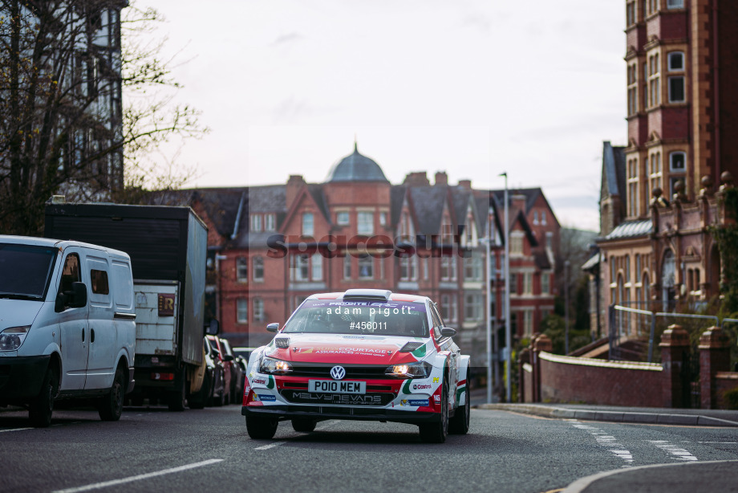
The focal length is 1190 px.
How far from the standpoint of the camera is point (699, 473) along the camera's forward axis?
977 cm

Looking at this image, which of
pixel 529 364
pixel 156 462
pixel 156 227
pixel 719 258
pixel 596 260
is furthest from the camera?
pixel 596 260

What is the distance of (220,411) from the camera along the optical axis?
883 inches

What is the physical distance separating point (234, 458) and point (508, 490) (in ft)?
9.36

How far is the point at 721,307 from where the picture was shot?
31125 mm

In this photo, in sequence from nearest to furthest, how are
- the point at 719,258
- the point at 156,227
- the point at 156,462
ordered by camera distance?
the point at 156,462, the point at 156,227, the point at 719,258

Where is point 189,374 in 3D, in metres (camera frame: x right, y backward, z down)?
(-3.25, -21.61, 2.32)

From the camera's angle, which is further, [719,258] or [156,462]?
[719,258]

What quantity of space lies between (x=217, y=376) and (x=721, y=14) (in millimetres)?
25181

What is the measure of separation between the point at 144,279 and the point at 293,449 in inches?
339

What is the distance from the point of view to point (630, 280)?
47.8 meters

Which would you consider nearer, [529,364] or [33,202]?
[33,202]

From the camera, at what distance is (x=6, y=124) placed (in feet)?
78.1

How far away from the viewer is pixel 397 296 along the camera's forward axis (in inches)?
559

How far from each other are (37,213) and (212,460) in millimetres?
16338

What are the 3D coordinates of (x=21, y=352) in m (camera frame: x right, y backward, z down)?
(-3.90, -13.35, 1.18)

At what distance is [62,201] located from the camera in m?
19.6

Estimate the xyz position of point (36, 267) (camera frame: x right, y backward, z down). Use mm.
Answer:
(-4001, -14328, 256)

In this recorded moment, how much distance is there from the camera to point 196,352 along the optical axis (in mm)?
21547

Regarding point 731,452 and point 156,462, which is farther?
point 731,452

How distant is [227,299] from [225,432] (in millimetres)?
58122

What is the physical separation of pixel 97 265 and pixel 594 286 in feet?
195

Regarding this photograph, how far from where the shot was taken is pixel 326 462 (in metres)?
10.3
